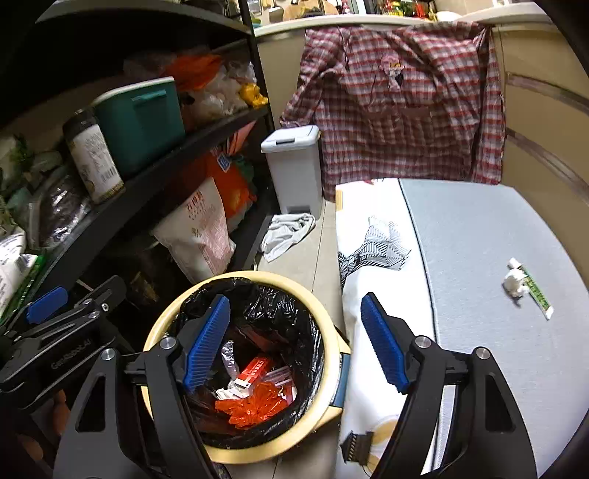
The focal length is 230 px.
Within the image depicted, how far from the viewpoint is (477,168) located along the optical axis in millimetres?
535

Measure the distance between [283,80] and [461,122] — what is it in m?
0.686

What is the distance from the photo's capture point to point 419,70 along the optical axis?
0.523 meters

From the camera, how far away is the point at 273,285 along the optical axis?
1.053 feet

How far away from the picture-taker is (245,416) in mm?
299

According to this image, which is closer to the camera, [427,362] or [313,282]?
[427,362]

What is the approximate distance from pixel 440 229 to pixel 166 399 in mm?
386

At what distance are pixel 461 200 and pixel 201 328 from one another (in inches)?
18.96

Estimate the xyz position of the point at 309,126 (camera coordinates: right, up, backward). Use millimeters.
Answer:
(58, 454, -816)

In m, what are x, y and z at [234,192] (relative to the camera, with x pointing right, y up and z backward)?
(-0.194, 0.158, -0.703)

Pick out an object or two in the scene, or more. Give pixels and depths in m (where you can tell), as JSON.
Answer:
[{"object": "plaid shirt", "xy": [401, 111], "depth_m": 0.682}, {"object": "small white crumpled scrap", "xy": [515, 282]}, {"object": "red carton", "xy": [254, 369], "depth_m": 0.398}, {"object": "crumpled orange plastic bag", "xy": [254, 405], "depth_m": 0.312}, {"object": "cream bin", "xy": [333, 372], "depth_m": 0.208}]

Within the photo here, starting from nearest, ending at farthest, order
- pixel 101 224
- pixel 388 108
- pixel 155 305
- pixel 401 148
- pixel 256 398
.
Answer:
pixel 101 224 < pixel 256 398 < pixel 155 305 < pixel 388 108 < pixel 401 148

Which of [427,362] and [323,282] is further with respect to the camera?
[323,282]

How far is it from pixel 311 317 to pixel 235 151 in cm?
60.9

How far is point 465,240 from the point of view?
0.281 m

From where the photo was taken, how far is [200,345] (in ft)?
0.248

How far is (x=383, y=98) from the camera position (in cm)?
70.6

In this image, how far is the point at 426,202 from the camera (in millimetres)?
370
